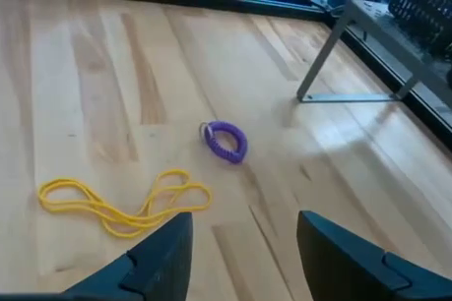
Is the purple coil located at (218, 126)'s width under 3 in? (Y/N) Y
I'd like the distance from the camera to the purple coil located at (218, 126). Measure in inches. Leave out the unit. 13.7
